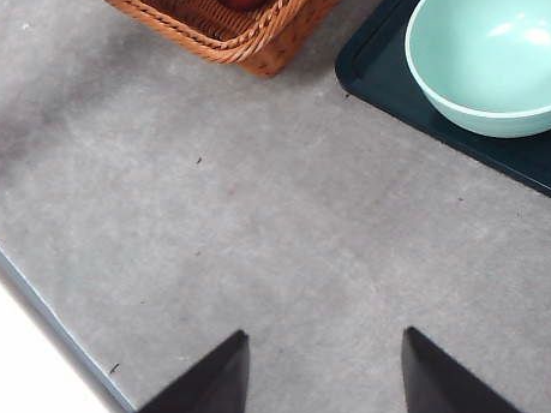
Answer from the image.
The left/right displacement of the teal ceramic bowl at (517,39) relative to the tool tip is 129 millimeters to the right.
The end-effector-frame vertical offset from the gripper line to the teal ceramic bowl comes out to 52 millimeters up.
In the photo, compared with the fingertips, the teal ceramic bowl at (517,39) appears higher.
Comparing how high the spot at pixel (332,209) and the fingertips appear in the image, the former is higher.
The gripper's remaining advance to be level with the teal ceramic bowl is 273 millimeters.
